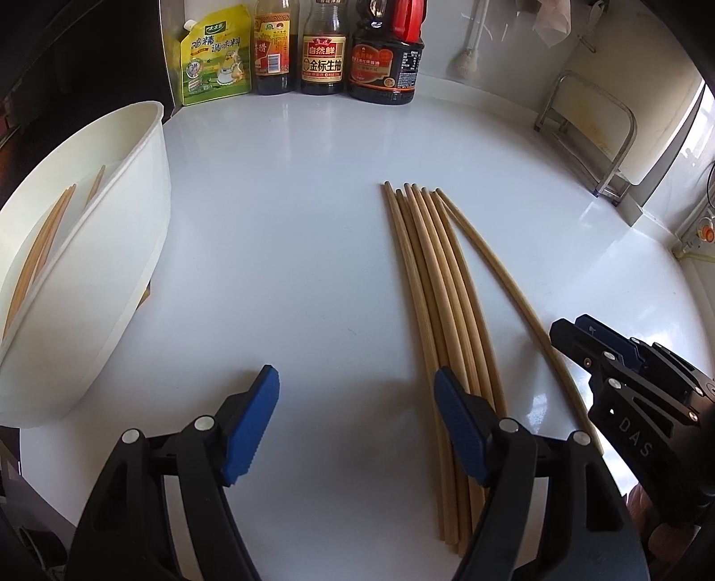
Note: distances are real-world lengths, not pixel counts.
straight-line distance the point at <386, 261> to the point at <452, 222>: 6.8 cm
farther of the point at <255, 272> and the point at <386, 517>: the point at <255, 272>
depth at the point at <149, 250>: 12.3 cm
point-to-point distance the point at <255, 272>–the point at <376, 236>: 7.9 cm
